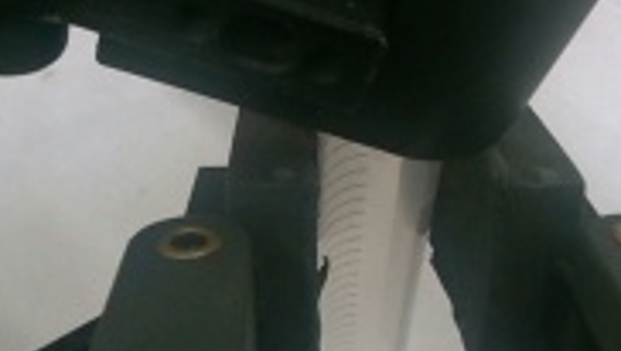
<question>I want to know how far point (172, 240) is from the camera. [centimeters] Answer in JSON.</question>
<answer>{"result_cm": 8.4}</answer>
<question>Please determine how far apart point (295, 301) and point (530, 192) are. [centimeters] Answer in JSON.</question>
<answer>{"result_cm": 3.1}</answer>
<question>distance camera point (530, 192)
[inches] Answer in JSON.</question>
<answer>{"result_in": 3.4}</answer>
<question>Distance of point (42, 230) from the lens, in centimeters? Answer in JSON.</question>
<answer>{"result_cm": 22.1}</answer>
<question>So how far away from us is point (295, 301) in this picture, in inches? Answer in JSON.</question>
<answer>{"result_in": 3.6}</answer>
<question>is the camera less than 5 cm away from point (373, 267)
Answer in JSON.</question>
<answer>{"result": false}</answer>
